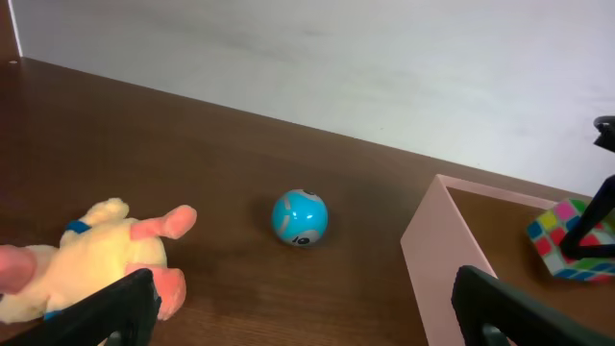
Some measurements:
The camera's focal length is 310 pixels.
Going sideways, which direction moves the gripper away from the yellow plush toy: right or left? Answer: Right.
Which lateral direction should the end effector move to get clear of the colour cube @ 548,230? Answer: Left.
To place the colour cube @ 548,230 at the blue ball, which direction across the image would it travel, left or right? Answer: Left.
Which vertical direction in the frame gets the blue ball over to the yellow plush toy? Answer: Down.
